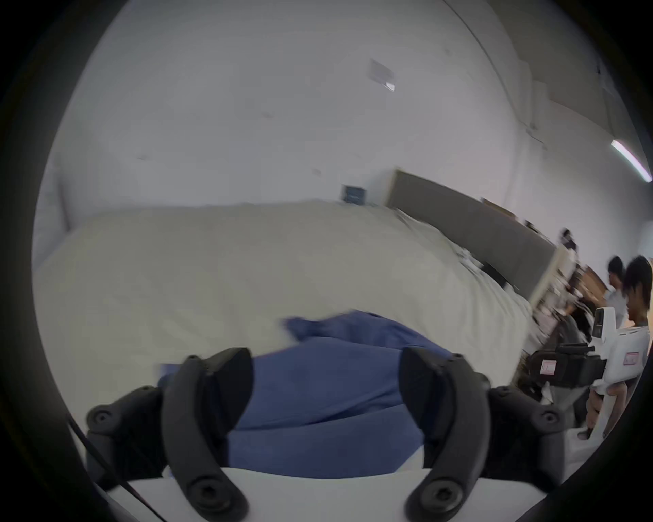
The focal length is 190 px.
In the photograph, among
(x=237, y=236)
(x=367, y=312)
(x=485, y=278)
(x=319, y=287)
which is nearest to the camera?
(x=367, y=312)

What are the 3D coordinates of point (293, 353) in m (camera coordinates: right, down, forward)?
(-0.054, 0.148, 0.283)

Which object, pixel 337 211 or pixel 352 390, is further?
pixel 337 211

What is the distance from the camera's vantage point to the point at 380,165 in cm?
127.0

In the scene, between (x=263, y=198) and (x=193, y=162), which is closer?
(x=193, y=162)

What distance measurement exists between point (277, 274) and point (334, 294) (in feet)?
0.49

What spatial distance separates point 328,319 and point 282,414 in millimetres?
201

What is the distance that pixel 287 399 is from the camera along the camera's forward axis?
221mm

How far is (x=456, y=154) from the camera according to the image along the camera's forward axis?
5.137 ft

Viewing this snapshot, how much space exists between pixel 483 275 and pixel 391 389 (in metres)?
0.77

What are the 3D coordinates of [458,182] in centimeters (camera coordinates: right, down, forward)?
(155.7, -93.8, 182.4)

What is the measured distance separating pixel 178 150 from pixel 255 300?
887 millimetres

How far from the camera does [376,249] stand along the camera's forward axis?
2.291 feet

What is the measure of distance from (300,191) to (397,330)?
3.225 ft

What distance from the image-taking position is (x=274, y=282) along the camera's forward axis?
0.44 m

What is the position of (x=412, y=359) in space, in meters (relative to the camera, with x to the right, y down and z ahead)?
(0.046, 0.052, 0.088)

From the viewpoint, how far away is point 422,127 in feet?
4.05

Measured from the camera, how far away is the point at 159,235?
491mm

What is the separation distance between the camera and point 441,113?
48.05 inches

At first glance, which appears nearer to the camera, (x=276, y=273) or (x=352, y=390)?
(x=352, y=390)

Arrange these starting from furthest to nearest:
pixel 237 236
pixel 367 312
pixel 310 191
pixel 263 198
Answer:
pixel 310 191 → pixel 263 198 → pixel 237 236 → pixel 367 312

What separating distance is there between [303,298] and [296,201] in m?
0.85

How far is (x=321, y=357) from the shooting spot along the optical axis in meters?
0.28
